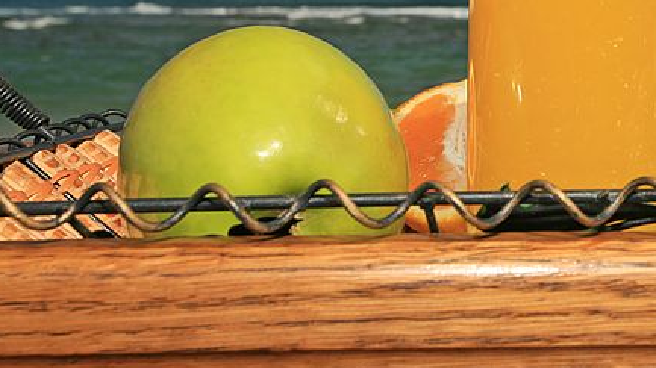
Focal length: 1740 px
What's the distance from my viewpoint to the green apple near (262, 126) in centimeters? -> The camera is 45.7 centimeters from the green apple near (262, 126).
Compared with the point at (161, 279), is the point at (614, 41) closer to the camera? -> no
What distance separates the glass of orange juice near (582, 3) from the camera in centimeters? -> About 52.6 centimeters.
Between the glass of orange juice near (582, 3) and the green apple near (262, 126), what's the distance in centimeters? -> roughly 11.4 centimeters
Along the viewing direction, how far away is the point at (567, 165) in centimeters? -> 52.4 centimeters, roughly.
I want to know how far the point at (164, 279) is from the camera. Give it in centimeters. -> Looks like 39.6 centimeters.
